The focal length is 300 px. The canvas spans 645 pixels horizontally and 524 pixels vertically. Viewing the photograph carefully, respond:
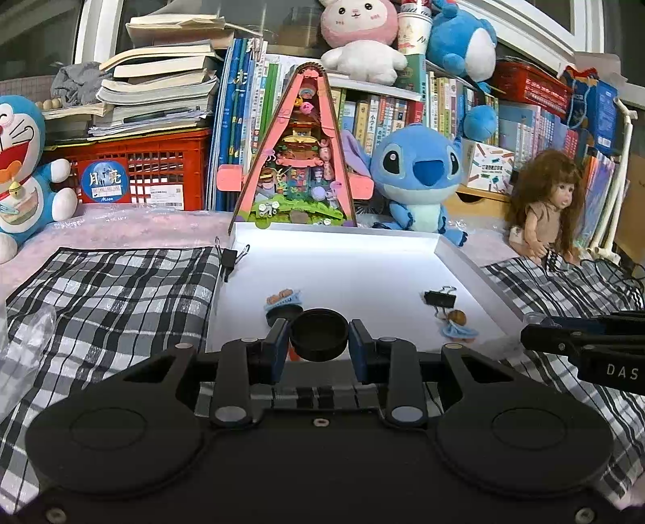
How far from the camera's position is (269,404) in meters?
0.187

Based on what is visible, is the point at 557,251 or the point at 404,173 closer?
the point at 404,173

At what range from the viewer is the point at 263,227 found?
0.378 meters

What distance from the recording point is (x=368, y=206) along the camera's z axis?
0.527m

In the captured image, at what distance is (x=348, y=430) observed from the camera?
0.055m

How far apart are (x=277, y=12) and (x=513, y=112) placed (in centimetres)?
62.8

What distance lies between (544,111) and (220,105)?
27.45 inches

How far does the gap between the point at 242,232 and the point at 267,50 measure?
0.539 metres

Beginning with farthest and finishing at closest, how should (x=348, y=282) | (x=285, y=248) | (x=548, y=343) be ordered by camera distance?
(x=285, y=248), (x=348, y=282), (x=548, y=343)

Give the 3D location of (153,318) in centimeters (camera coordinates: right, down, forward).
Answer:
(-14.9, 5.8, 23.6)

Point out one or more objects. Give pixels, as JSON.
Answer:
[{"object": "black round cap", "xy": [320, 333]}]

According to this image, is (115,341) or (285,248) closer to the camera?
(115,341)

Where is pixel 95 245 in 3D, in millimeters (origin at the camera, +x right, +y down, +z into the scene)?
(-306, -12, 326)

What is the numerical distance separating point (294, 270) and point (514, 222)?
0.496 m

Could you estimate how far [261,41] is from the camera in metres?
0.375

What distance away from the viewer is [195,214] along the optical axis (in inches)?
17.26

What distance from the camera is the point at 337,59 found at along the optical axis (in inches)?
19.18

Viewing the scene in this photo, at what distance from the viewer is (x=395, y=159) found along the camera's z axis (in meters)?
0.403
